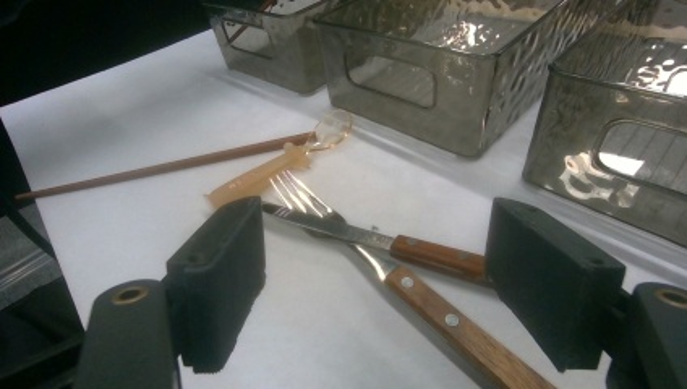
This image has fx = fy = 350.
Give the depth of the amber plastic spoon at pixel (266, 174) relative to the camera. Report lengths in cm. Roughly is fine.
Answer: 26 centimeters
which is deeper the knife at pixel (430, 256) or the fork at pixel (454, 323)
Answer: the knife
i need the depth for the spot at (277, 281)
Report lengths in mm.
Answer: 200 millimeters
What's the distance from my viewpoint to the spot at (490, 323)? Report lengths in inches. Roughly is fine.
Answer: 7 inches
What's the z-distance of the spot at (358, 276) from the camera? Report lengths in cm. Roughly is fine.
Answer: 20 centimeters
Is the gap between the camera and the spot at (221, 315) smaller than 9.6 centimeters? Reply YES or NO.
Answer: YES
